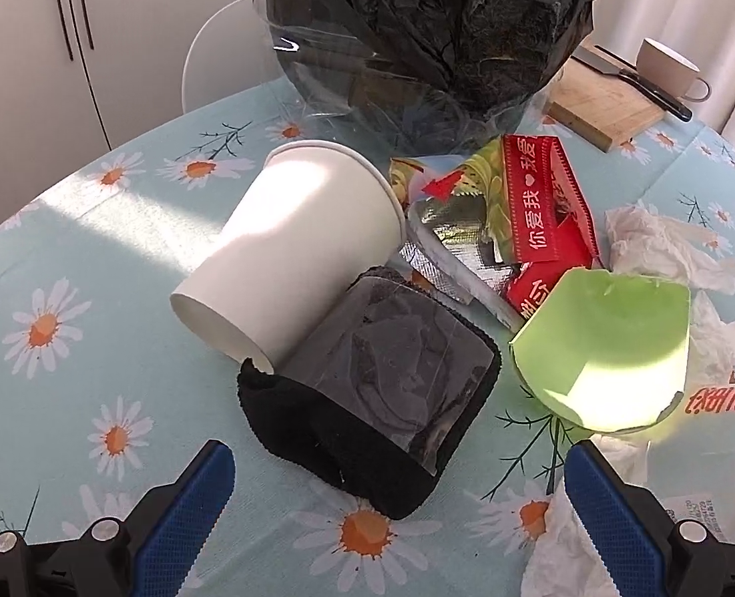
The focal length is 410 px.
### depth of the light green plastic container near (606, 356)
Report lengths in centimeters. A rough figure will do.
18 centimetres

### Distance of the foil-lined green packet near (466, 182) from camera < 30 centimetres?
yes

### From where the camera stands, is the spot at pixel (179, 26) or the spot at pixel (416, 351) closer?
the spot at pixel (416, 351)

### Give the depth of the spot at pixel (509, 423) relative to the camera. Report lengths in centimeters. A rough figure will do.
17 centimetres

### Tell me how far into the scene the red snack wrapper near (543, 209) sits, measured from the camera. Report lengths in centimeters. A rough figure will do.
21 centimetres

